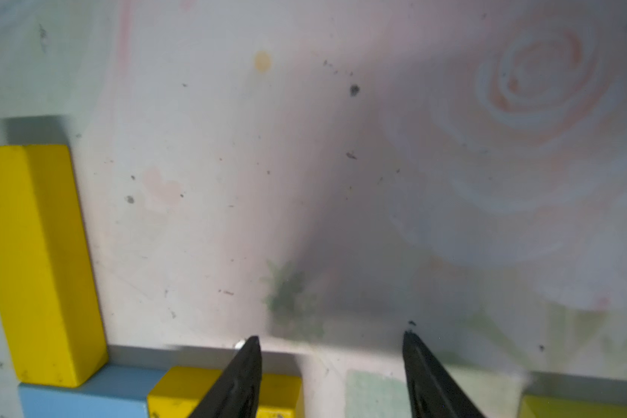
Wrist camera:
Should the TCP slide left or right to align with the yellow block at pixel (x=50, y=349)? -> left
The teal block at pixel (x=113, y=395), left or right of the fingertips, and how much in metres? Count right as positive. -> -0.087
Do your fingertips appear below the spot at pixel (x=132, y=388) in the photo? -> no
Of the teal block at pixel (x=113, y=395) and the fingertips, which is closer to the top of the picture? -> the fingertips
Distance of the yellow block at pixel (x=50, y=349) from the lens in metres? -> 0.101
